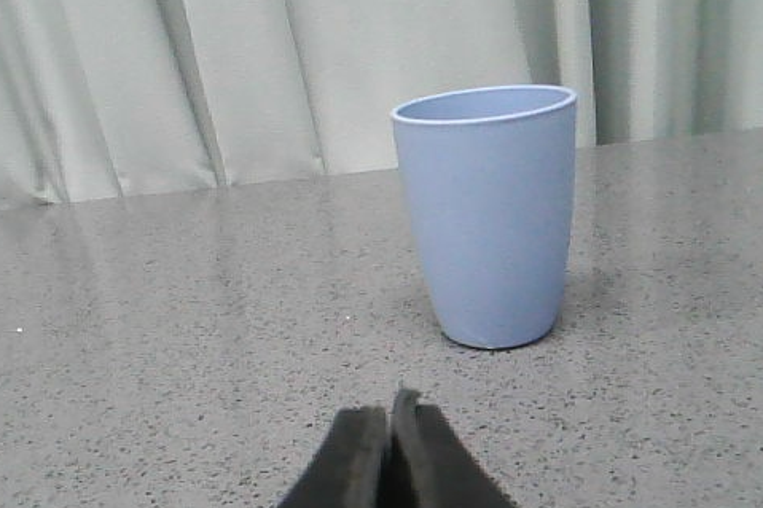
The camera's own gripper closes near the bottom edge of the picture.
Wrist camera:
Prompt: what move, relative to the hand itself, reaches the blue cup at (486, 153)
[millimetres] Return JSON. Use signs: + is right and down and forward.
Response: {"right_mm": 41, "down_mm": -12, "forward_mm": 201}

